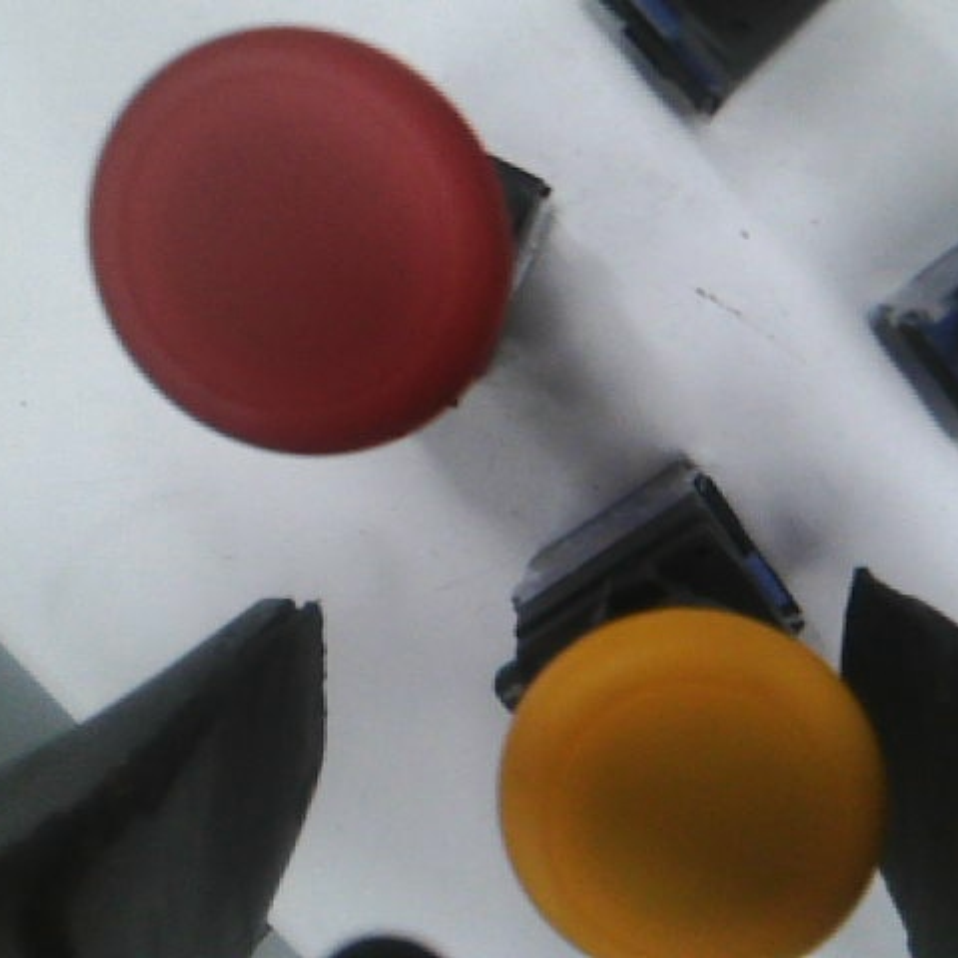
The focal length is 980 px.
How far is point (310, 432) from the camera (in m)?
0.091
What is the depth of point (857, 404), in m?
0.166
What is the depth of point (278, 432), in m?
0.091
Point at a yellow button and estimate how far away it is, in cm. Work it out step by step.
Pixel: (691, 793)
Edges: (501, 783), (883, 783)
Size in the image = 883 - 501 = 382 px
Physical size ≈ 3.7 cm
Depth = focal length * physical size / size in the image = 980 * 3.7 / 382 = 9.5 cm
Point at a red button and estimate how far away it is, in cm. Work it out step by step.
Pixel: (300, 230)
Edges: (90, 212), (510, 268)
Size in the image = sqrt((510 - 90)^2 + (268 - 212)^2) = 424 px
Physical size ≈ 3.8 cm
Depth = focal length * physical size / size in the image = 980 * 3.8 / 424 = 8.8 cm
